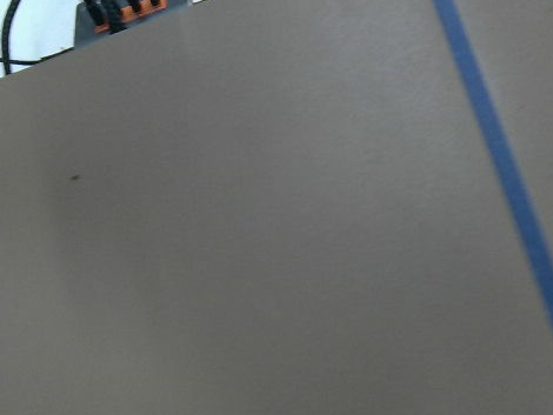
State how much farther from the camera the point at x=22, y=180 is than the point at x=504, y=99. Answer in cm. No need to be exact. Answer: 5 centimetres.
What's the z-distance of the point at x=347, y=186 from the camera? Answer in cm. No need to be exact. Answer: 27 centimetres.
What distance separates the point at x=294, y=9 from the camera? Answer in cm. No need to be exact. Answer: 30 centimetres.
Between the point at x=57, y=260 and the point at x=195, y=290, how far is it? Answer in cm. No need to be exact. Answer: 8 centimetres.
Checking: how far is the point at x=347, y=186 from the point at x=22, y=180? Answer in cm. No need to be exact. Answer: 18 centimetres.
